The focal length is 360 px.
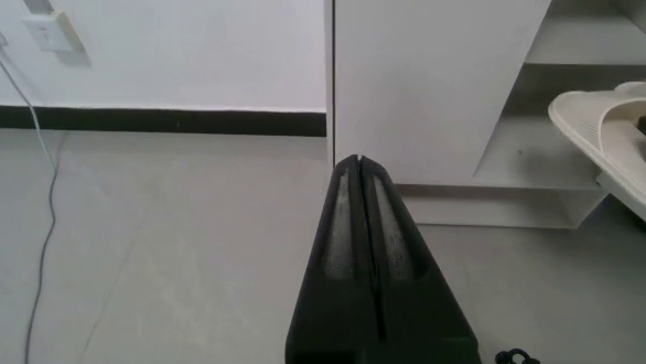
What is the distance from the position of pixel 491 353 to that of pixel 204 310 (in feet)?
1.38

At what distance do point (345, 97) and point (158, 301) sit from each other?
0.42m

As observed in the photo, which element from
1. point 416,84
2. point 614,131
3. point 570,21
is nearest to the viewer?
point 614,131

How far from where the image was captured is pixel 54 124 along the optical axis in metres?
0.75

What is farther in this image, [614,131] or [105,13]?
[105,13]

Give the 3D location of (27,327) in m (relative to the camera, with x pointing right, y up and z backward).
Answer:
(-0.445, -0.218, -0.536)

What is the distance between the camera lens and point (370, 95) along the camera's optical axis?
41.2 cm

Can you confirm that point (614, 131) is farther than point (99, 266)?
No

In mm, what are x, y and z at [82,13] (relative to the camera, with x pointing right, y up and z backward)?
(-397, 276, -589)

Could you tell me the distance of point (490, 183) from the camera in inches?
20.40

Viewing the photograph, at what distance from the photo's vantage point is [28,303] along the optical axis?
55.6cm

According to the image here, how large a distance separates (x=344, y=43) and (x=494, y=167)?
308 mm

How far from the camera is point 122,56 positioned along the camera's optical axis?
641 millimetres

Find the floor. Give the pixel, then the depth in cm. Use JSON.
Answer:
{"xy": [176, 257], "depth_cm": 59.5}

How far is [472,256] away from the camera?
589 mm

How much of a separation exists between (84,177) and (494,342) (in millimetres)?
771

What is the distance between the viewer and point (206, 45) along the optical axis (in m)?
0.62

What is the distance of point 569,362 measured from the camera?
0.49 meters
